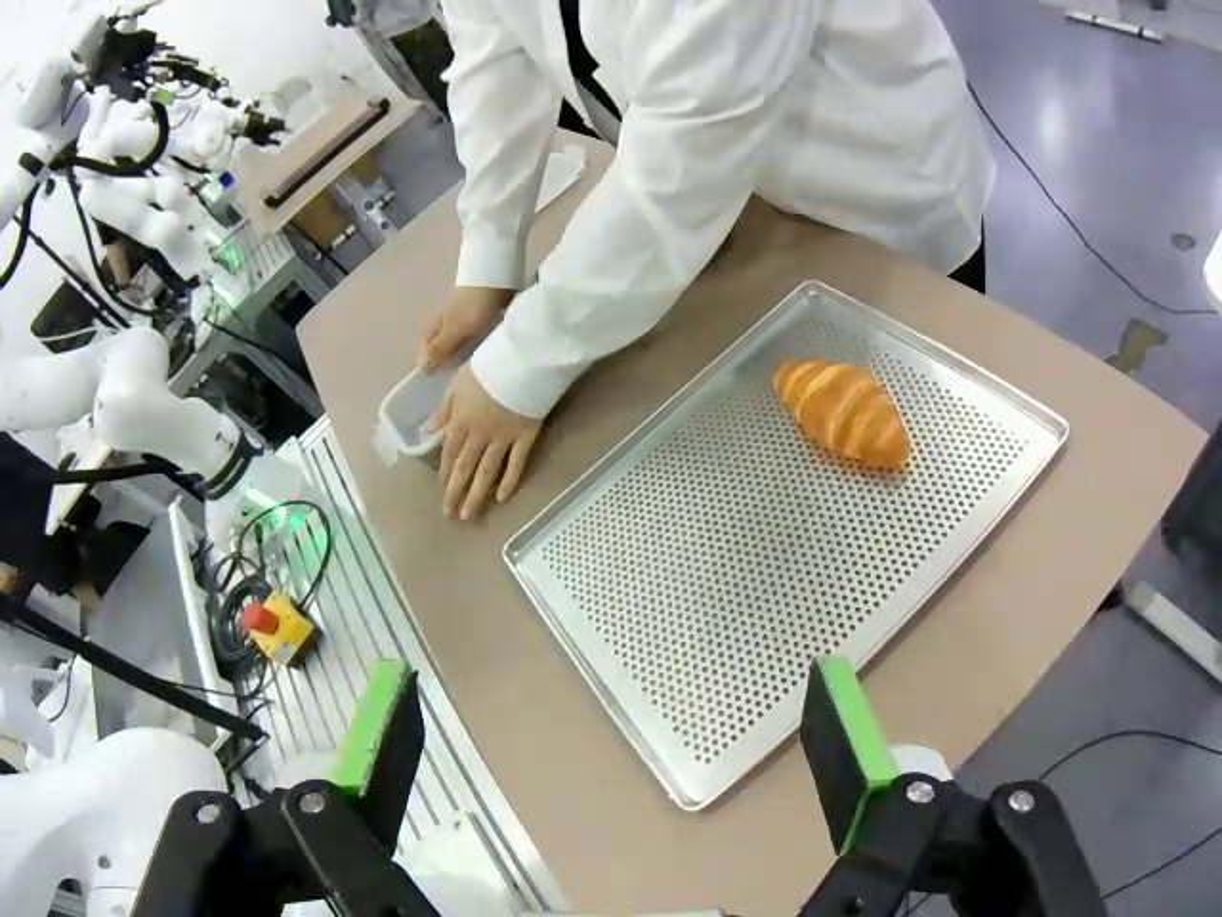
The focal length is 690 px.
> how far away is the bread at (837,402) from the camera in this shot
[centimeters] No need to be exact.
Somewhere near 52 cm.
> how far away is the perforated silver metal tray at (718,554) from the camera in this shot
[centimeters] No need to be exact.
Somewhere near 55 cm.
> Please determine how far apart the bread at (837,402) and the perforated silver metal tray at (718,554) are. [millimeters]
Approximately 153 mm.
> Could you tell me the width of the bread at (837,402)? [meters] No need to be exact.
It measures about 0.07 m.
